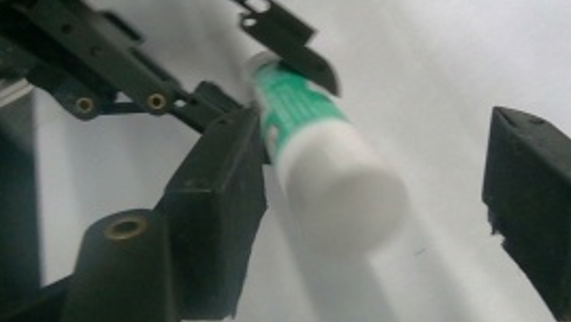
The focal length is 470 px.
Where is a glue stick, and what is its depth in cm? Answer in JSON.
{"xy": [346, 190], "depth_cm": 11.5}
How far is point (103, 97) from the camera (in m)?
0.15
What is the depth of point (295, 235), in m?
0.19
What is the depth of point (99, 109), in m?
0.15
